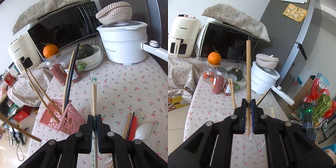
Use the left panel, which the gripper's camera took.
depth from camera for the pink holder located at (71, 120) 19.8 cm
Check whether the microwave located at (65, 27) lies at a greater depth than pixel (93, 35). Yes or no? no
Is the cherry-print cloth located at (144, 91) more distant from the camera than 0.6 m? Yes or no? no
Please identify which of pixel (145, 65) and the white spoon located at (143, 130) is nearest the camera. the white spoon located at (143, 130)
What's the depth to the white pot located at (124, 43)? 28.0 cm
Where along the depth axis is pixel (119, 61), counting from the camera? 35.6 cm
